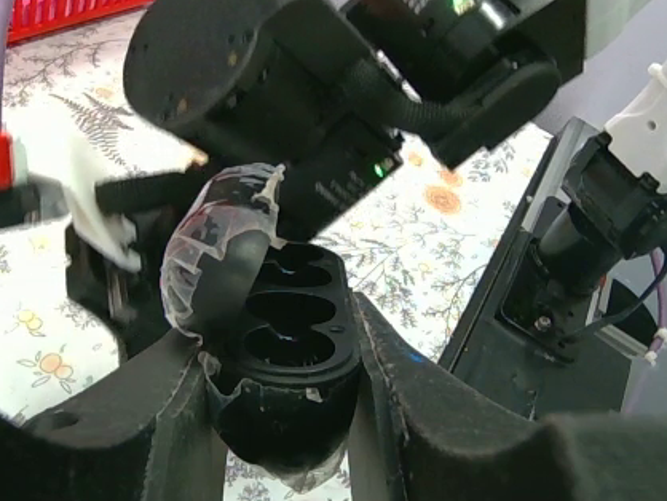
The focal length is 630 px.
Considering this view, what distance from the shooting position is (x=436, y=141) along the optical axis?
0.236 m

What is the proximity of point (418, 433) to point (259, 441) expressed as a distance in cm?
3.8

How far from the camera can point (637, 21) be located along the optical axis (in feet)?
2.282

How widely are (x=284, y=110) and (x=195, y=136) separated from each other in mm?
31

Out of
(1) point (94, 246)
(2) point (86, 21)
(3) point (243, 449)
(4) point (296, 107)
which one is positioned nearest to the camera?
(3) point (243, 449)

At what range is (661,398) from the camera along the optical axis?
524 mm

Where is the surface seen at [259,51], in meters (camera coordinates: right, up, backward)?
(-0.022, 0.059, -0.182)

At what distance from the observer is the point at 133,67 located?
20.2 cm

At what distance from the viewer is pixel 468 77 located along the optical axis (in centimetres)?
22.6

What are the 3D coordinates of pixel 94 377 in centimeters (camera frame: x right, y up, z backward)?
(-14.1, -7.5, -36.5)

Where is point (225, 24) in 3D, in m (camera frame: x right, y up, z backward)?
(-0.033, 0.069, -0.186)

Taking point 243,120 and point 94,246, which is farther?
point 94,246

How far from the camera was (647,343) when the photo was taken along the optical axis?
0.557 meters

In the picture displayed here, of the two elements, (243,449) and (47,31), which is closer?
(243,449)

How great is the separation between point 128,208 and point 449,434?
214 mm

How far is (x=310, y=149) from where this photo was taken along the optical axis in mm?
224

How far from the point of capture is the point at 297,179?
24.3 centimetres

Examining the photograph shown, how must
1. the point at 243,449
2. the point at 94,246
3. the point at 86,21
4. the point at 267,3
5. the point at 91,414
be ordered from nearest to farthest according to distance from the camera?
1. the point at 91,414
2. the point at 243,449
3. the point at 267,3
4. the point at 94,246
5. the point at 86,21

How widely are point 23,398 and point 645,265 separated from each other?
1.870ft

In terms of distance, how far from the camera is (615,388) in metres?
0.512

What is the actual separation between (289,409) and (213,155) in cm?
13.3

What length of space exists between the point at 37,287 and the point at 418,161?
377mm

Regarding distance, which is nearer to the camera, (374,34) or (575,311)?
(374,34)
